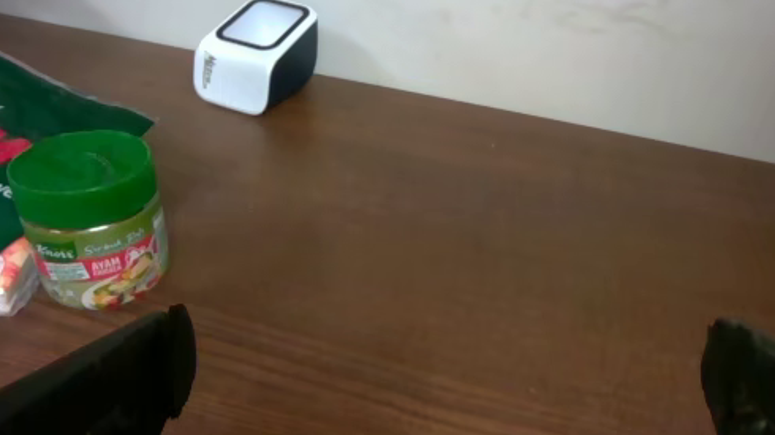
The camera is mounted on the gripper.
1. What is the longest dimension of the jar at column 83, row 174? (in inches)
4.0
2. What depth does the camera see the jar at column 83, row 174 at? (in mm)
267
